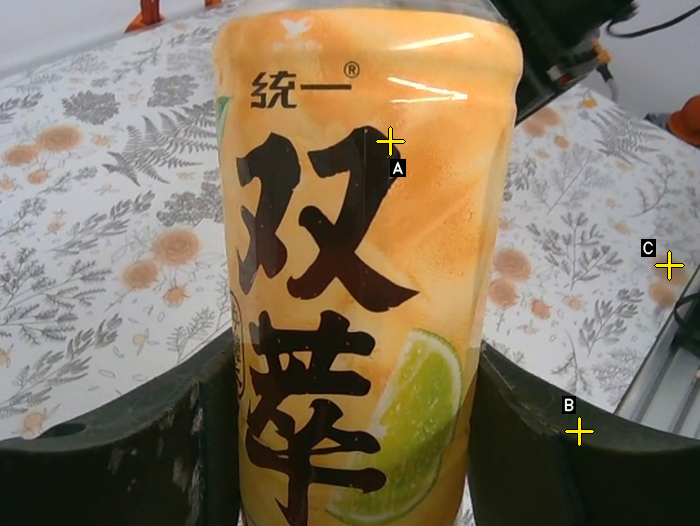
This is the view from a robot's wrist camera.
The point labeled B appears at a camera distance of 71mm.
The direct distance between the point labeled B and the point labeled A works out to 51mm.
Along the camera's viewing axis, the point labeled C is 543mm out.
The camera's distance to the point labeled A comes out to 80mm.
